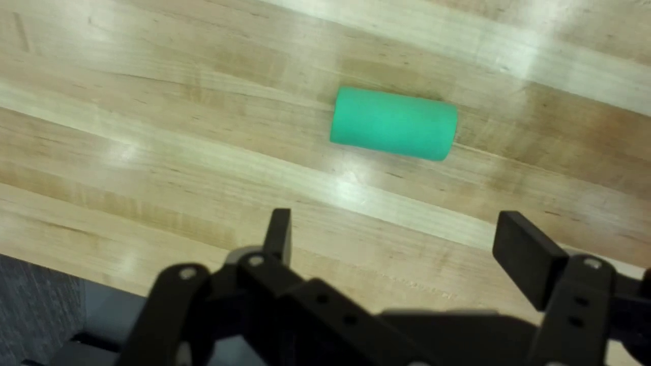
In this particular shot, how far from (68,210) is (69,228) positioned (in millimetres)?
21

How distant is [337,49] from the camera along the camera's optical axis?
24.3 cm

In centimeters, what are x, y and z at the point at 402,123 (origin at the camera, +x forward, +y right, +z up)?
(22.4, 4.6, 3.6)

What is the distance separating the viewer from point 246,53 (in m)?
0.252

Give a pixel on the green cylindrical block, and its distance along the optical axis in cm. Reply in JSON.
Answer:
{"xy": [394, 123], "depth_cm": 22.5}

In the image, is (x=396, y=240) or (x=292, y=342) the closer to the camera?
(x=292, y=342)

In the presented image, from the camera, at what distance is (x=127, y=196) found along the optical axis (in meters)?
0.326

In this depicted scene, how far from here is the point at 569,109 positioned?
0.242m

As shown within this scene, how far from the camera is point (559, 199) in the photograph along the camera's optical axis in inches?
10.78

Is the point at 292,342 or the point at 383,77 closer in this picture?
the point at 292,342

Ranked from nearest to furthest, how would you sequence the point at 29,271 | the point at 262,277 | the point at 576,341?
the point at 576,341, the point at 262,277, the point at 29,271

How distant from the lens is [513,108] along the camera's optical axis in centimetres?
24.6

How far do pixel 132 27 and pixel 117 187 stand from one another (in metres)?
0.138

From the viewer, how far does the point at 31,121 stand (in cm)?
30.1

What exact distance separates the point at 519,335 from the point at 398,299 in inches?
10.45

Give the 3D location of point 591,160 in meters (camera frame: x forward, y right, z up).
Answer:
(0.257, 0.182, 0.015)

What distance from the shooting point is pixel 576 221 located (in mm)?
281

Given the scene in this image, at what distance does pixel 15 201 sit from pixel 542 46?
445 millimetres
